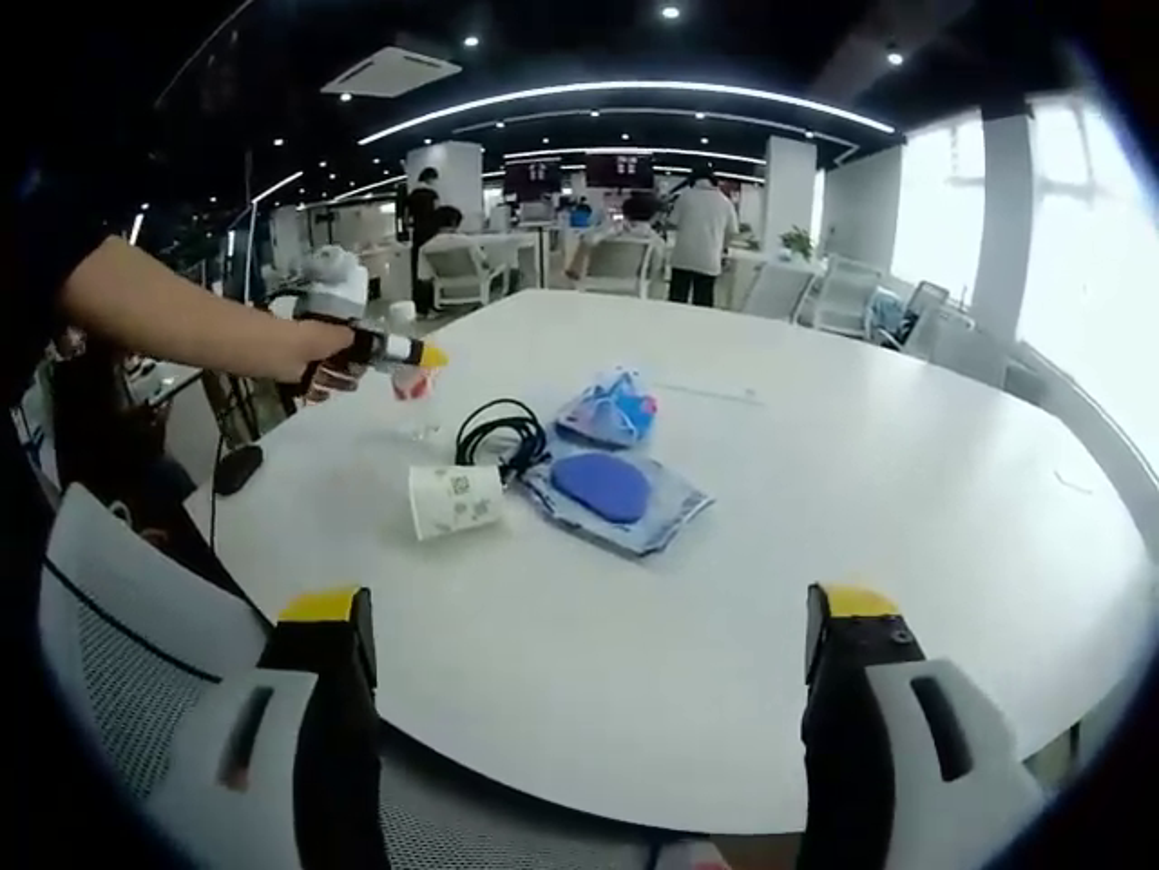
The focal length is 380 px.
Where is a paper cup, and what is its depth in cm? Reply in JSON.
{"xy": [453, 497], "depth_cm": 31.4}
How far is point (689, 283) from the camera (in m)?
2.725
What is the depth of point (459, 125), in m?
4.158
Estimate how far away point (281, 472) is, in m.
0.394
